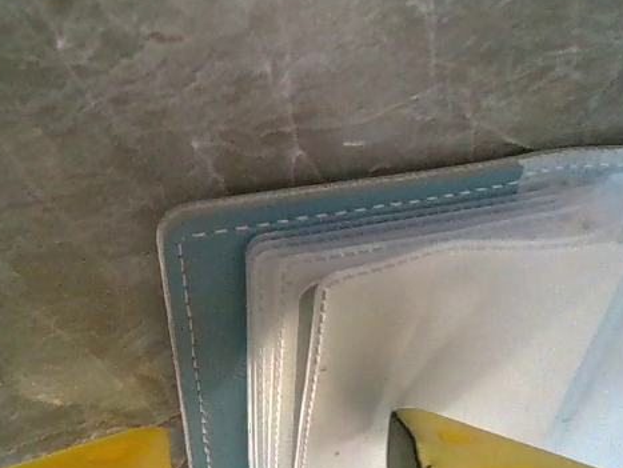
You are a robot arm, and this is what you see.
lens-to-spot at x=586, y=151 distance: 9.2 cm
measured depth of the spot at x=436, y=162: 8.7 cm
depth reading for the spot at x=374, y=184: 8.1 cm
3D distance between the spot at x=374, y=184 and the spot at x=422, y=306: 2.2 cm
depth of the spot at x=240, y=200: 7.6 cm
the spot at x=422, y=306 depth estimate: 8.7 cm
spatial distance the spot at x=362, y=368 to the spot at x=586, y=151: 5.3 cm
